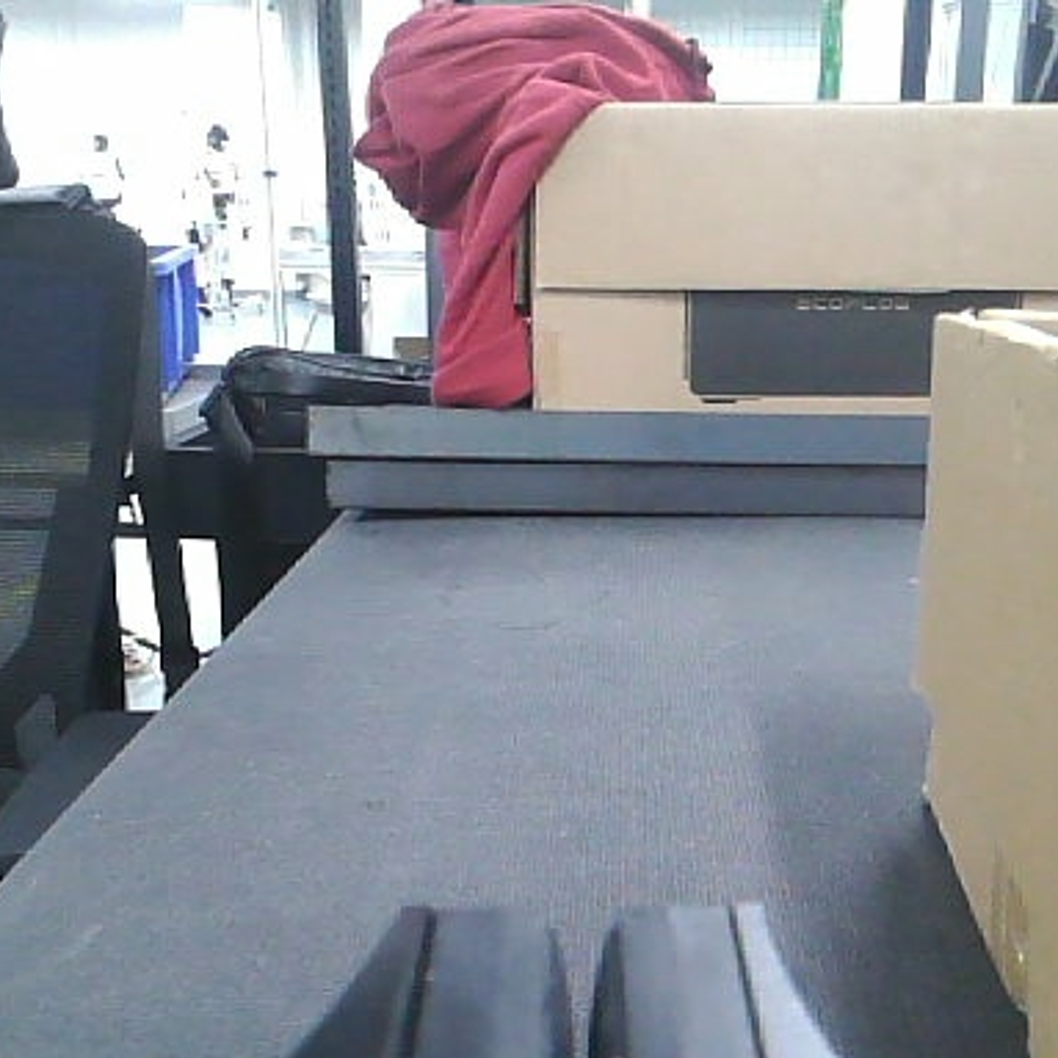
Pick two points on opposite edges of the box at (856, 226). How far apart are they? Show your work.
Physical size ≈ 20.2 cm
Edges: (856, 106), (856, 410)
Size in pixels = 410 - 106 = 304 px
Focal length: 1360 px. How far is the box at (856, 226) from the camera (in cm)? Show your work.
Distance = focal length · physical size / size in pixels = 1360 · 20.2 / 304 = 90.4 cm
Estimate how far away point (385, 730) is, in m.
0.614
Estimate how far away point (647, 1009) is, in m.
0.087
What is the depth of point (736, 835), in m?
0.515
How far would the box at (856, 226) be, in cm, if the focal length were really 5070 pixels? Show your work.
Distance = focal length · physical size / size in pixels = 5070 · 20.2 / 304 = 336.9 cm
